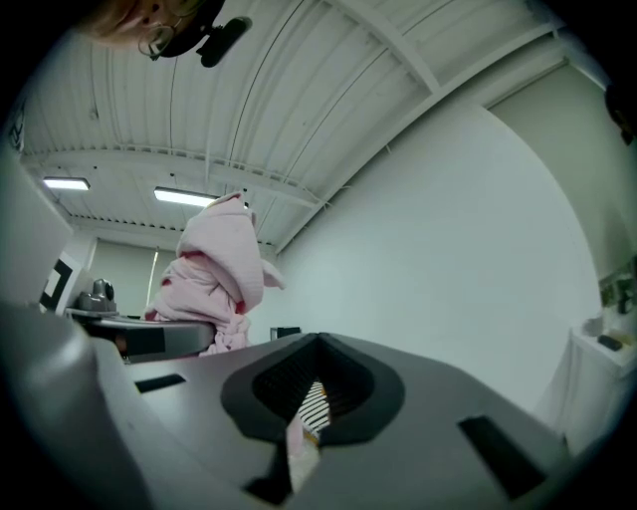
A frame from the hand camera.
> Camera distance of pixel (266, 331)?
Looks like 301cm.
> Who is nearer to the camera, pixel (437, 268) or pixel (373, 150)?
Pixel (437, 268), by the look of it.
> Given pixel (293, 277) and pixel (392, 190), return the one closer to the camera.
Pixel (392, 190) is closer to the camera.
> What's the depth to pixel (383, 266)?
Somewhere near 128cm.
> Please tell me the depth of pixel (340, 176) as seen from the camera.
Roughly 171cm.
